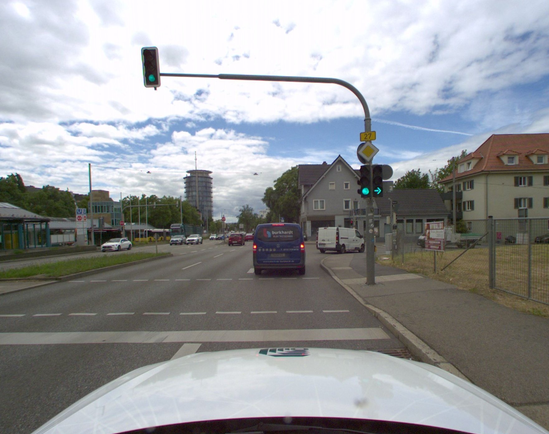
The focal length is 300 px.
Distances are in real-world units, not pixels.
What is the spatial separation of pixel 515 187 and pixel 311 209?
26682mm

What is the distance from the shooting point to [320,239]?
22170 millimetres

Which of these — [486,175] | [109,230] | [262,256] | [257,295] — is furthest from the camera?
[109,230]

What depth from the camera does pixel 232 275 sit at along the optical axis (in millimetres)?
10894

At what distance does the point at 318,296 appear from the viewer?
7.08m

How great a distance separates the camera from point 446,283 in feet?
24.8

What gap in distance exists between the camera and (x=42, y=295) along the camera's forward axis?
7841 millimetres

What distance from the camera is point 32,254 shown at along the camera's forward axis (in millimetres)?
25350

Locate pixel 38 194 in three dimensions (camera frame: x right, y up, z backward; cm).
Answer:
(-5557, 507, -7268)

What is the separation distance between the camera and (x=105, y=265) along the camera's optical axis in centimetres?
1297

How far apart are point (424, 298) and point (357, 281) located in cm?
262

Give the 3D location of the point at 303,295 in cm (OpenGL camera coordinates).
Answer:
(71, -190, -729)

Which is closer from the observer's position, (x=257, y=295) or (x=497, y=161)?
(x=257, y=295)

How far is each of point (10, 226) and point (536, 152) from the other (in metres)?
58.5

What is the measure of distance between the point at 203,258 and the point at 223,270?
243 inches

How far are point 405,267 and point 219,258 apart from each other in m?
11.1

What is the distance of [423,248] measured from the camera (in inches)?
384

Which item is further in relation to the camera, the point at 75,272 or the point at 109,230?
the point at 109,230

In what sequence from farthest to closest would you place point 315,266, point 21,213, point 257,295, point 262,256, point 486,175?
point 486,175, point 21,213, point 315,266, point 262,256, point 257,295

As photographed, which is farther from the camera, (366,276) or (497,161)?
(497,161)

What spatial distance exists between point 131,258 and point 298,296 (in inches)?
463

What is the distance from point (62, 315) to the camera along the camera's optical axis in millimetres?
5740

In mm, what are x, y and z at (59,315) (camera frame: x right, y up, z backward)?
(-4069, -1853, -5717)
